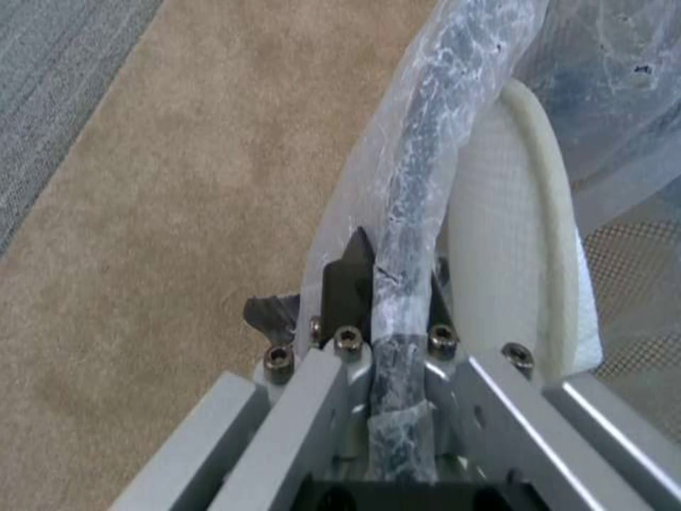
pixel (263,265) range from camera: 17.8 in
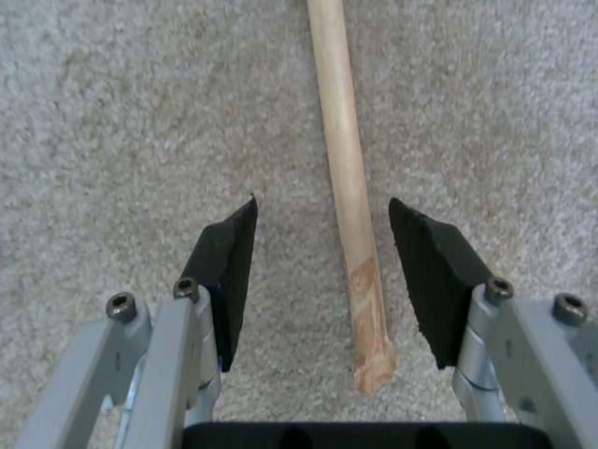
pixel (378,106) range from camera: 5.6 in
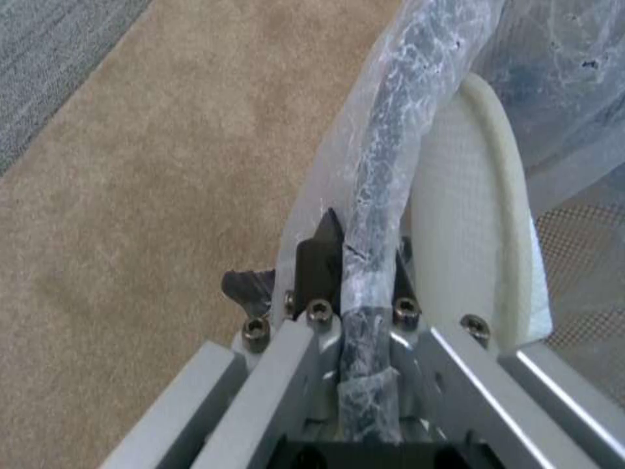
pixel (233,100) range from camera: 19.9 in
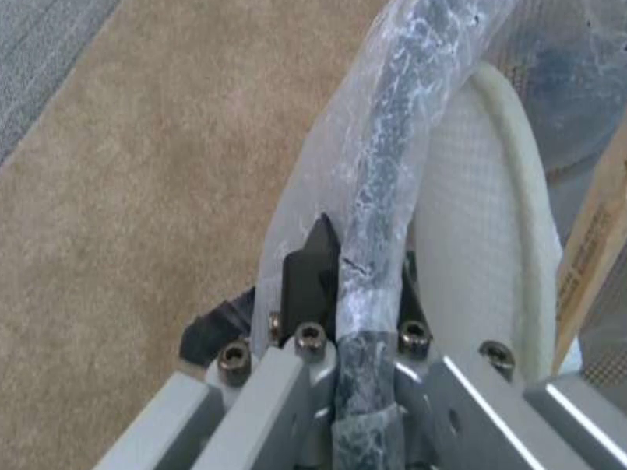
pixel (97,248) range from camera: 16.9 in
